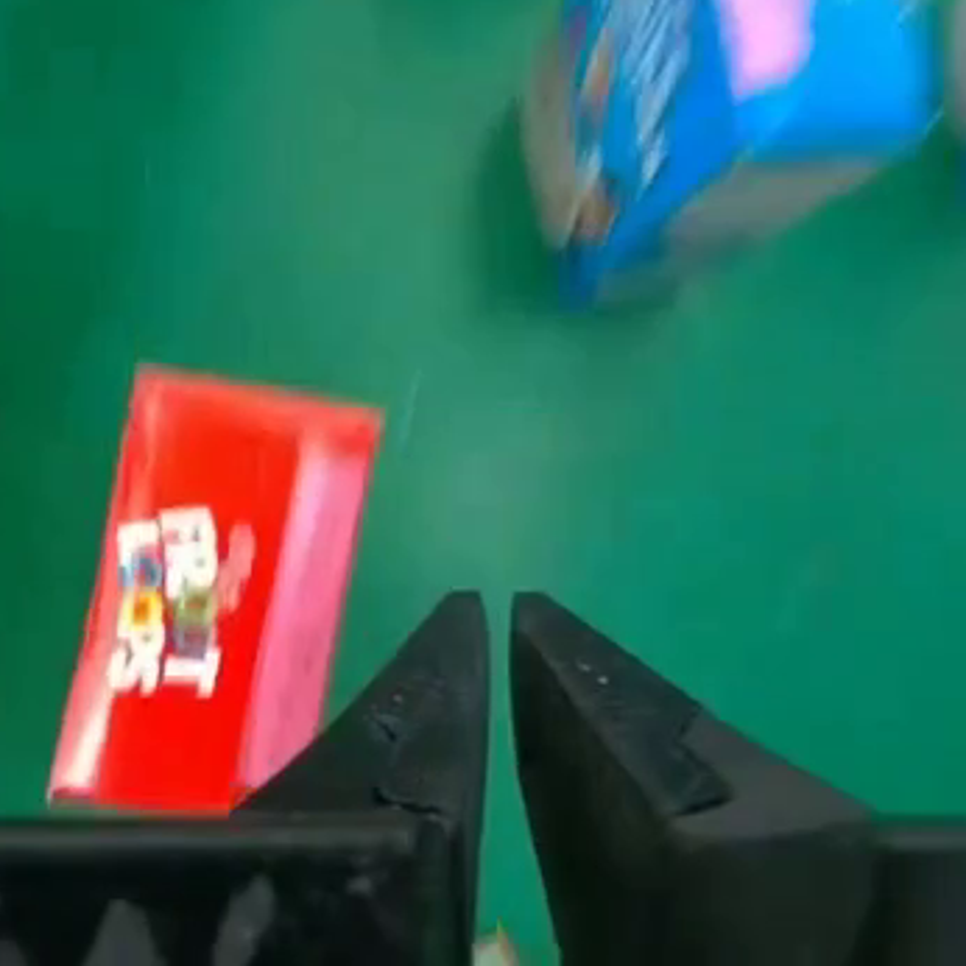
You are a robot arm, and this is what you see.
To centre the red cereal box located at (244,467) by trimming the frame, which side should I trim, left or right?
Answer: right
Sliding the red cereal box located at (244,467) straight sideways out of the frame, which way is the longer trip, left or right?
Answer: right
